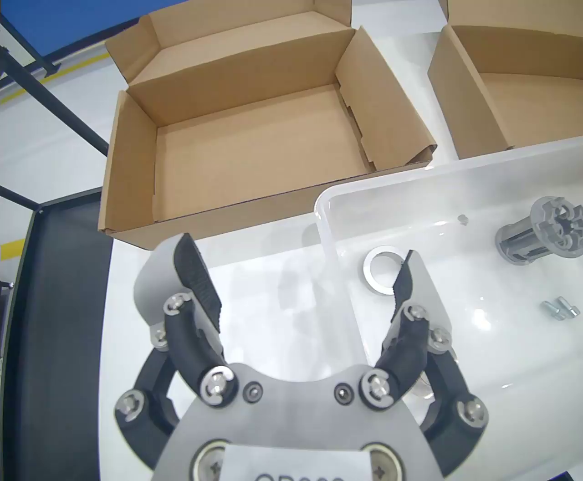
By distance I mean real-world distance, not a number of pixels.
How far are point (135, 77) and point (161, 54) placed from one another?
0.414ft

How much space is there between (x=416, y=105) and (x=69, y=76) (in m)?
2.666

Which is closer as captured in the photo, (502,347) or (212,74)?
(502,347)

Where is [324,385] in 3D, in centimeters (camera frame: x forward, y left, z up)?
(6.2, -1.0, -4.2)

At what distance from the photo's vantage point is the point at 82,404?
0.394 meters

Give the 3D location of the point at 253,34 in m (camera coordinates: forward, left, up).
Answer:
(0.350, 0.064, 0.352)

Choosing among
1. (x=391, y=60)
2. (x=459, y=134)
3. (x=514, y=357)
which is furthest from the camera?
(x=391, y=60)

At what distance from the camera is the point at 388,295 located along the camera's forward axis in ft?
0.715

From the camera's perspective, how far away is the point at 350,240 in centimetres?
24.1

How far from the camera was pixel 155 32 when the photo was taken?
376 mm

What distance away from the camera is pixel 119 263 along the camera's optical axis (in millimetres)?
268

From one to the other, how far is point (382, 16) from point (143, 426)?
1.916 metres

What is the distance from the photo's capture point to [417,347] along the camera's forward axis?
0.236 feet

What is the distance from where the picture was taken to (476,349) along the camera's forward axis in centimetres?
19.7

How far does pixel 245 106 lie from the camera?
32.5 centimetres

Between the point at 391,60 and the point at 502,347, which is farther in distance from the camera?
the point at 391,60

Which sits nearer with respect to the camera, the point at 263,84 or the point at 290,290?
the point at 290,290

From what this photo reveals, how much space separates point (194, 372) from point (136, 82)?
0.375 metres

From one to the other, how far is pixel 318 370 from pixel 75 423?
0.537m

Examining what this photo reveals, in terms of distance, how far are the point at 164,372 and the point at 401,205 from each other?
0.662 ft

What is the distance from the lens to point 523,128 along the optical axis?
10.05 inches

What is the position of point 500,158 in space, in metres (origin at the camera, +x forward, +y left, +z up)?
(0.158, -0.162, 0.065)

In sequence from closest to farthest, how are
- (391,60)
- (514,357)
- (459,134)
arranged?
(514,357) < (459,134) < (391,60)
